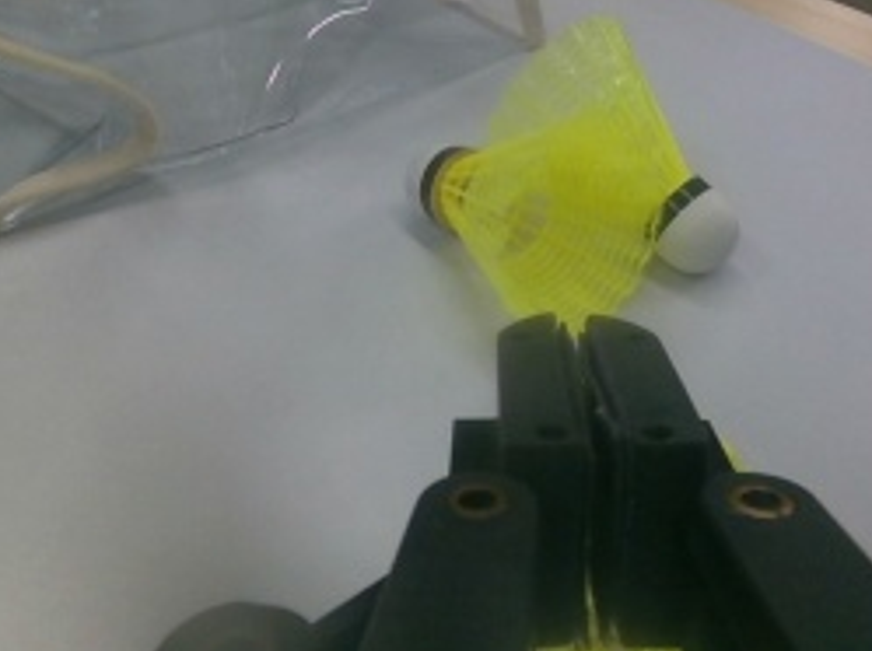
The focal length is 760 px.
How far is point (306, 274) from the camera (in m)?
0.241
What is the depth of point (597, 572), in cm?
8.5
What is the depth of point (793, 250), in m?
0.254
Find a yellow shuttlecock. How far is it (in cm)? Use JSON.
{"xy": [579, 197], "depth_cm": 23.6}
